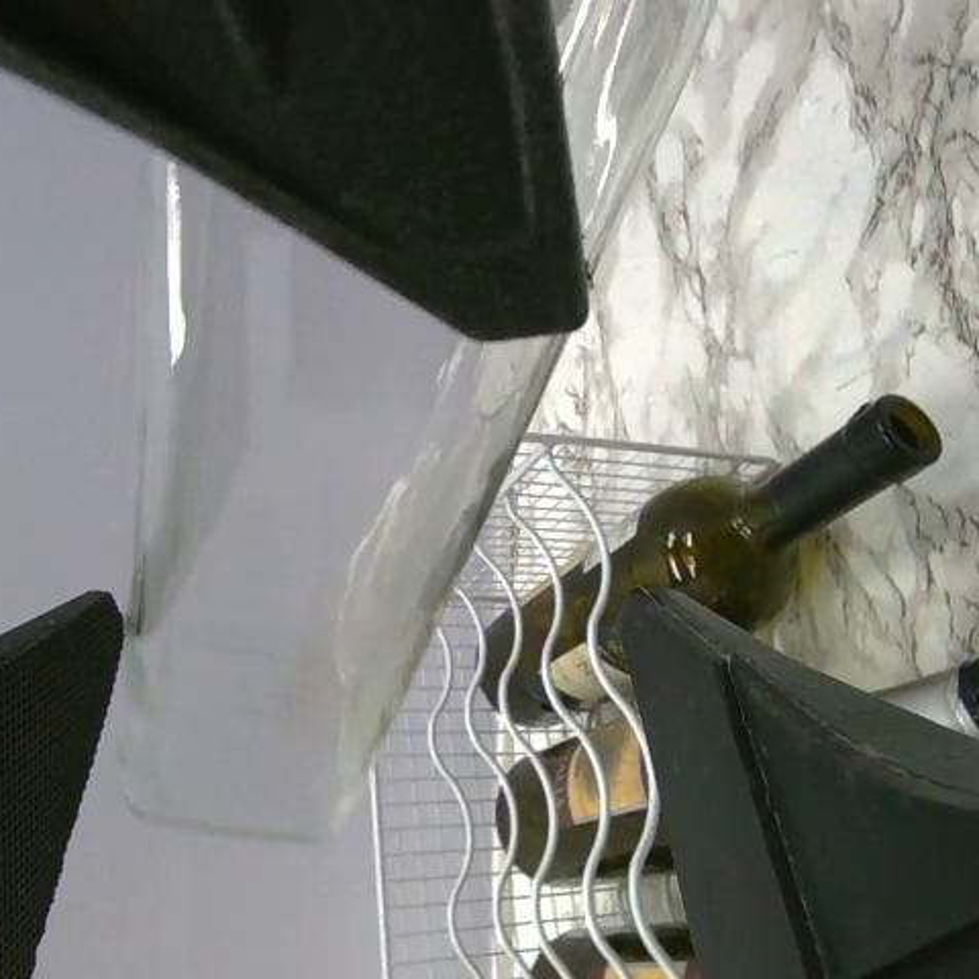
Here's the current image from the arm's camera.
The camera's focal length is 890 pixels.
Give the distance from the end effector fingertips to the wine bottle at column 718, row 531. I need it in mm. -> Distance from the fingertips to the wine bottle at column 718, row 531: 259 mm.
